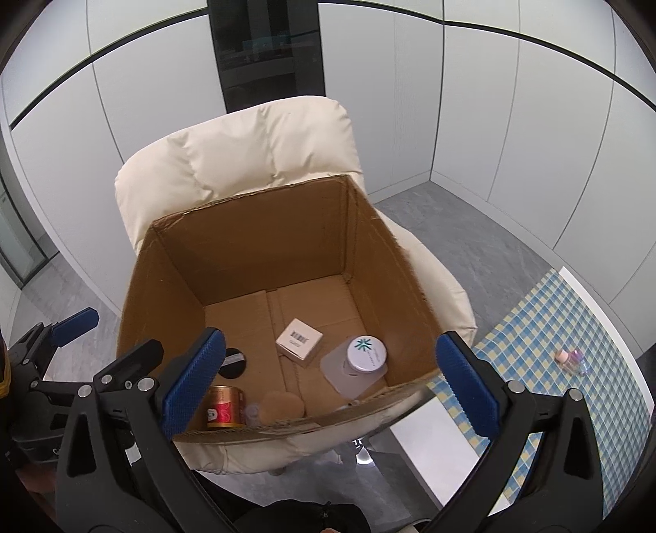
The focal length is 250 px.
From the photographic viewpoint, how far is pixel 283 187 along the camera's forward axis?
0.330 metres

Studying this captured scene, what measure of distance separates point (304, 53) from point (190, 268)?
73.6 cm

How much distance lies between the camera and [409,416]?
0.904ft

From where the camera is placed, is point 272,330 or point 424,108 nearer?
point 272,330

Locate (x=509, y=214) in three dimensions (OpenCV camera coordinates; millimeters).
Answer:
(977, -242, 1040)

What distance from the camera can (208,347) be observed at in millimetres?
88

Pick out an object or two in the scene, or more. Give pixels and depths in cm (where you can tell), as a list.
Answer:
- pink cap (561, 356)
- grey floor (484, 246): 106.5 cm
- cream padded chair (254, 144): 40.7 cm
- open cardboard box (164, 295): 29.9 cm
- tan round puff (283, 406): 32.5 cm
- barcode (299, 336): 36.5 cm

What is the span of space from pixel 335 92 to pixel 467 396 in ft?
3.157

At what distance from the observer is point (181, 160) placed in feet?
1.212

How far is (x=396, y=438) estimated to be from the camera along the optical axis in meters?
0.257

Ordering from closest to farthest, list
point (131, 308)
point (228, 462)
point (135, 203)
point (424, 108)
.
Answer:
1. point (131, 308)
2. point (228, 462)
3. point (135, 203)
4. point (424, 108)

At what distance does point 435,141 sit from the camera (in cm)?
122.0

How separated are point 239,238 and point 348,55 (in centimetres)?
79.8

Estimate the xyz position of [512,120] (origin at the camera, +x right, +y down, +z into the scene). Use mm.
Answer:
(863, -637, 762)

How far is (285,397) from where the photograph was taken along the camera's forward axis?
333 mm

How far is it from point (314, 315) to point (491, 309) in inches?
32.18

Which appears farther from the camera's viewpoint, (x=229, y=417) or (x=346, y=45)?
(x=346, y=45)

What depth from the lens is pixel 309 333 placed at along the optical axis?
368 millimetres
